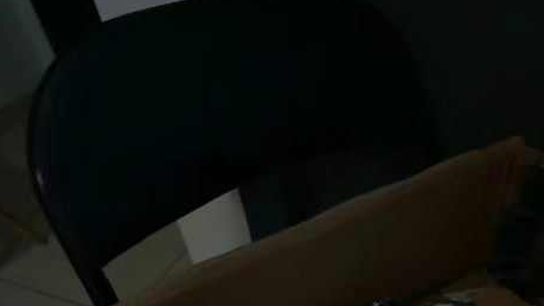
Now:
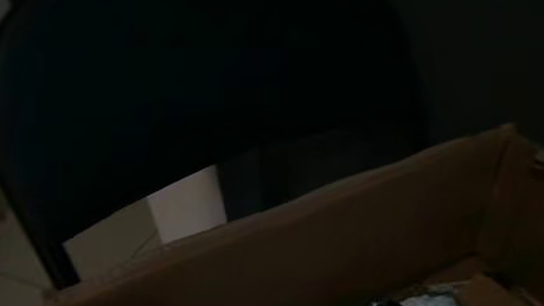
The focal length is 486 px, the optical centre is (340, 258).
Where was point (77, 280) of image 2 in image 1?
[116, 300]
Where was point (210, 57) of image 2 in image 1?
[229, 89]
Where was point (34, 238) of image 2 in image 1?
[77, 263]
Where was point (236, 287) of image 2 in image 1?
[259, 302]
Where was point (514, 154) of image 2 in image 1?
[523, 165]
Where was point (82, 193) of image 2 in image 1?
[118, 221]
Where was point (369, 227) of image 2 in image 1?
[383, 241]
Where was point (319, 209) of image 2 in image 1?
[334, 226]
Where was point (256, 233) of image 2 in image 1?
[276, 251]
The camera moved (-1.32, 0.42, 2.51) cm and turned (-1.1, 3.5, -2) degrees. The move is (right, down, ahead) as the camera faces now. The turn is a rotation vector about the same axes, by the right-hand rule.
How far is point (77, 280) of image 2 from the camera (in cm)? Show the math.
Same point in image 1: (116, 300)
Lens distortion: small
With the camera's turn undone = (116, 300) rotated by (1.1, -3.5, 2) degrees = (78, 283)
Shift in y = 283 - 280 = 3 px, too small to triangulate
Estimated depth ≈ 42.2 cm
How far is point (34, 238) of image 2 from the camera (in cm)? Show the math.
Same point in image 1: (77, 263)
Lens distortion: small
With the camera's turn undone = (77, 263) rotated by (1.1, -3.5, 2) degrees = (37, 244)
Shift in y = 244 - 238 = 6 px, too small to triangulate
Estimated depth ≈ 39.5 cm
